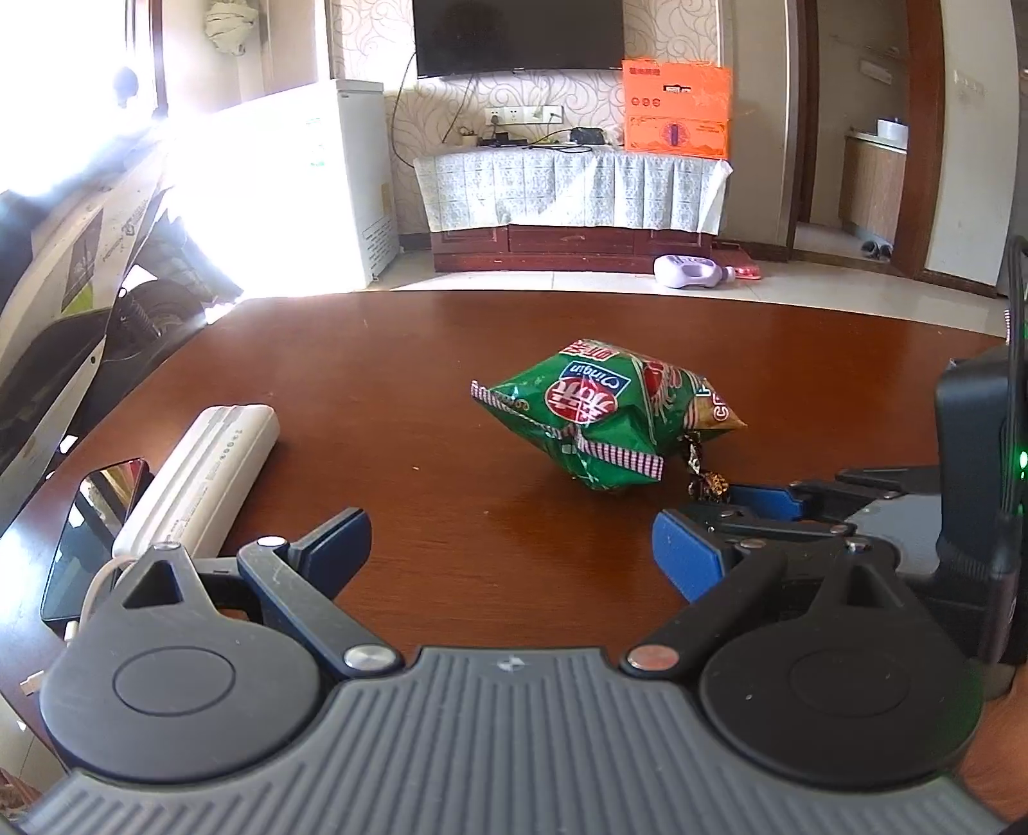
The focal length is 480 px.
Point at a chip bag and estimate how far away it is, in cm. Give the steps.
Pixel: (604, 418)
Endpoints: (562, 466), (644, 356)
Apparent size = √((644 − 562)² + (466 − 356)²) = 137 px
Physical size ≈ 7.1 cm
Distance from the camera = focal length × physical size / apparent size = 480 × 7.1 / 137 = 24.9 cm
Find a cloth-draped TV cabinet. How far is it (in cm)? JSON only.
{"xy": [571, 192], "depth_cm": 169.6}
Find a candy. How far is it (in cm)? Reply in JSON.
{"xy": [703, 479], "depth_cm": 24.2}
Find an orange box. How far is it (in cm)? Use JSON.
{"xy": [675, 108], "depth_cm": 145.2}
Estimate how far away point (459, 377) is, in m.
0.382
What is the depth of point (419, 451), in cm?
30.7
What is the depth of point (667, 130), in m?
1.521
